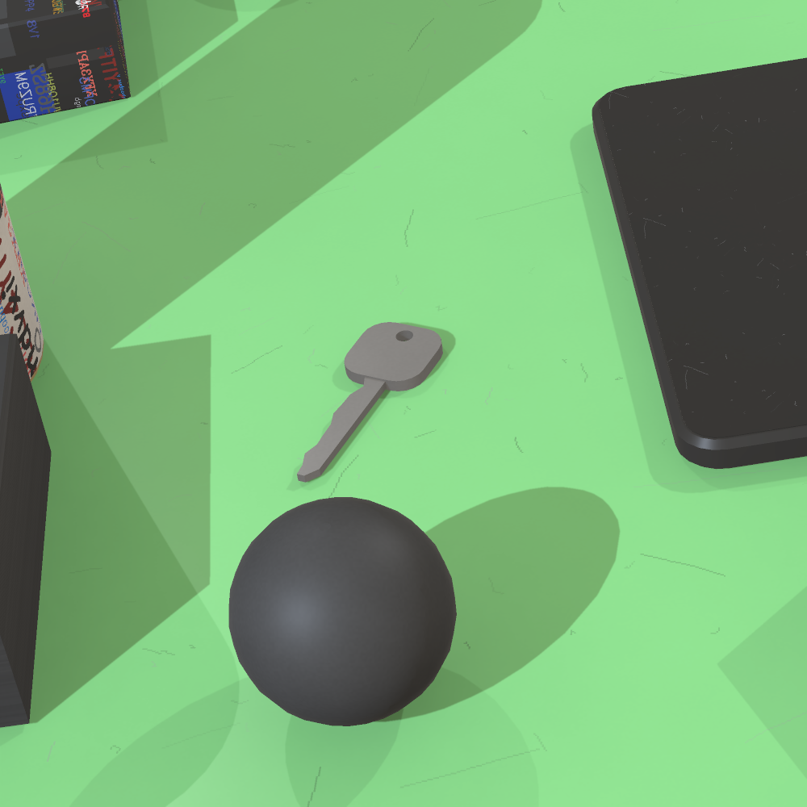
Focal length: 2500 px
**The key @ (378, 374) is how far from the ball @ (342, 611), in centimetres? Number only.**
11.5

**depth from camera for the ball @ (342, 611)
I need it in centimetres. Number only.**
44.8

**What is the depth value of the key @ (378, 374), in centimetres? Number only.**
55.4

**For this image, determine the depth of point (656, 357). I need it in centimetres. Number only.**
54.0

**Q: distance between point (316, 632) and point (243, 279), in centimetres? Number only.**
16.3

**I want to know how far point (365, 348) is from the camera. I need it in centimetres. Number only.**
56.2

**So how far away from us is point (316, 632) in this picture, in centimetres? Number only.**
44.9

